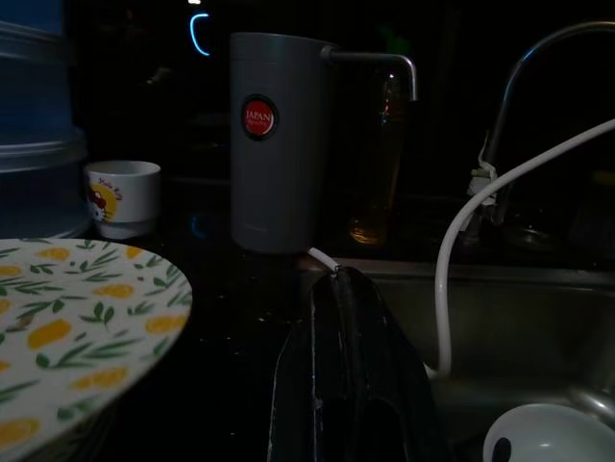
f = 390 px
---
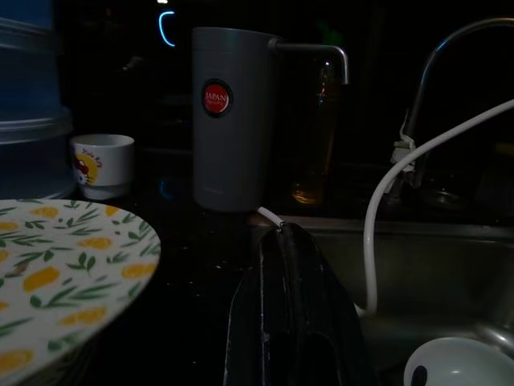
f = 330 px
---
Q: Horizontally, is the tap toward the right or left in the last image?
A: Right
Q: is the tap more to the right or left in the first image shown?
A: Right
